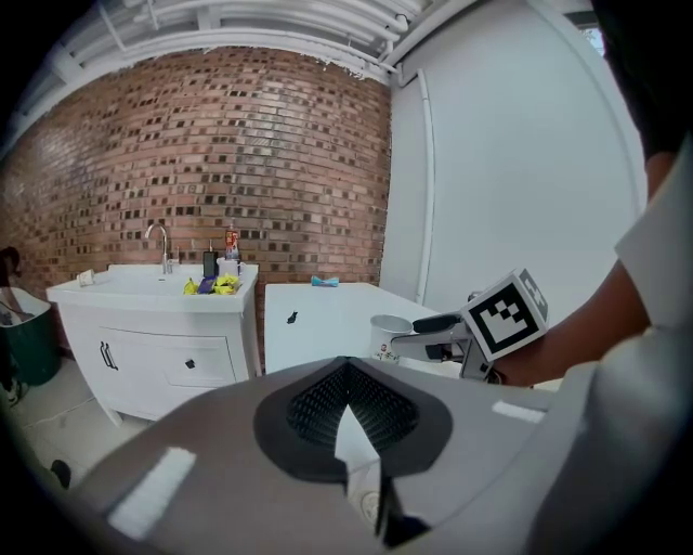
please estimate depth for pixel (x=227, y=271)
Around 64.1 cm

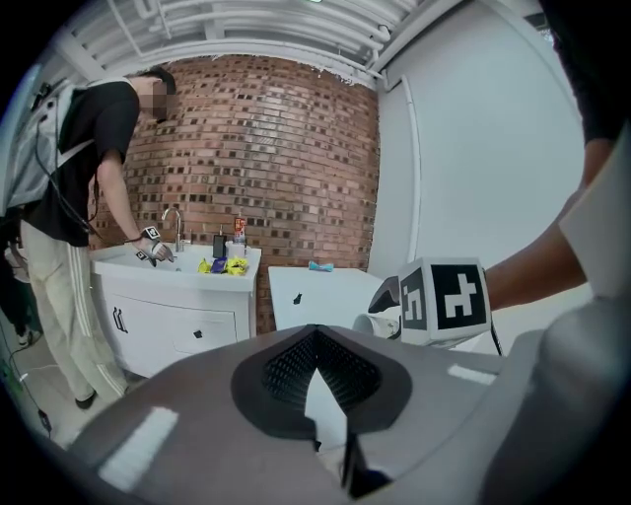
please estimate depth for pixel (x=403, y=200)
Around 86.5 cm

